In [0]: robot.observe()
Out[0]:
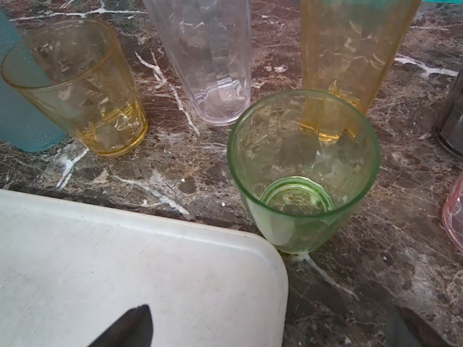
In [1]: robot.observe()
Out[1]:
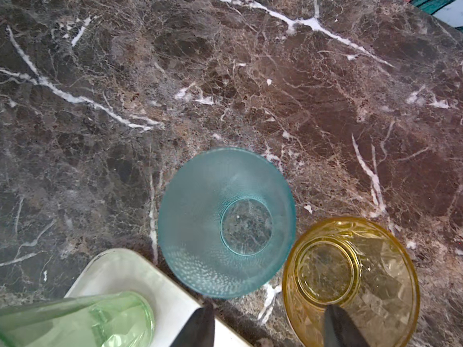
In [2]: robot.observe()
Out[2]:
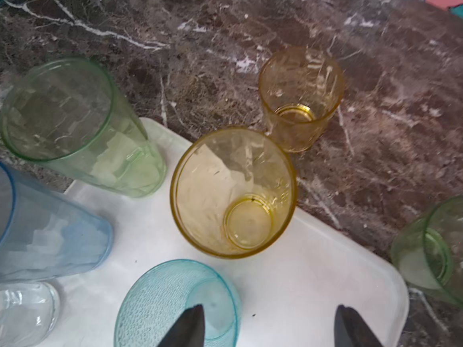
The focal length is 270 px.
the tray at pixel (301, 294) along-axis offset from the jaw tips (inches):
5.3
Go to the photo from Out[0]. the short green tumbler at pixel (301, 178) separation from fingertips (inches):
6.0
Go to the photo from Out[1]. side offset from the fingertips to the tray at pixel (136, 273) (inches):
left 4.8
